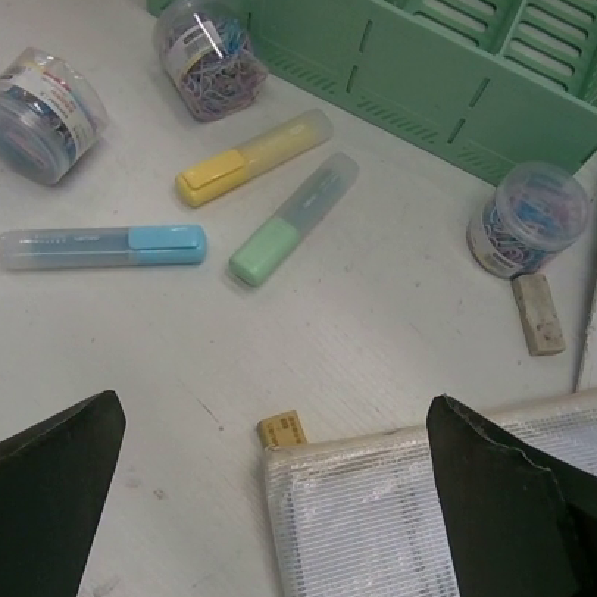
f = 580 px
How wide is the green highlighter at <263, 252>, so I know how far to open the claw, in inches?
0.9 in.

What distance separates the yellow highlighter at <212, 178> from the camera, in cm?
36.3 cm.

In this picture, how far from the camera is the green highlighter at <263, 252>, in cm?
35.2 cm.

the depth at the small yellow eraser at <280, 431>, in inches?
12.5 in.

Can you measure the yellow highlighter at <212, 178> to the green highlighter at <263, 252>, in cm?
6.0 cm.

